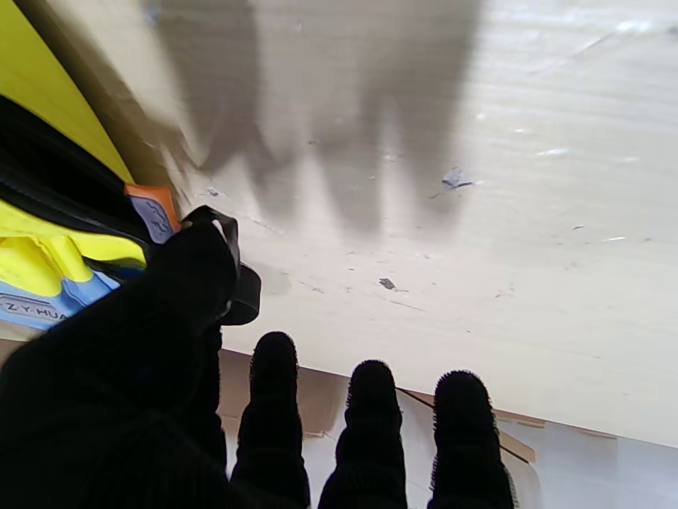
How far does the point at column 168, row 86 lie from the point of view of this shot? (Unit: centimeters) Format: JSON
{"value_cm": 13.5}
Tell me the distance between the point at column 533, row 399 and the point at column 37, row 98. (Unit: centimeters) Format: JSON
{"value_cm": 44.5}
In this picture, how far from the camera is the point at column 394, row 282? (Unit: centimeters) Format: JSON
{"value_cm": 24.0}
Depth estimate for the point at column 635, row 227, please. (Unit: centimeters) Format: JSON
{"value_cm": 16.4}
